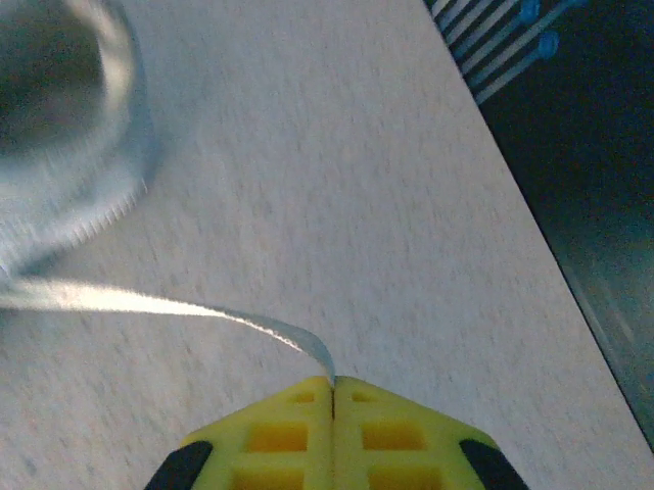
Between the blurred shoe near (x=61, y=153) and pixel (x=42, y=114), the more distant from the lens is pixel (x=42, y=114).
Pixel (x=559, y=145) sits 37.6 cm from the camera.
In this image, the depth of pixel (x=555, y=37) is roughly 35.0 cm.
The distance separating the blurred shoe near (x=61, y=153) and pixel (x=555, y=37) is roughly 39.1 cm.
Of pixel (x=519, y=281) and pixel (x=13, y=362), the one nearer the lens is pixel (x=13, y=362).
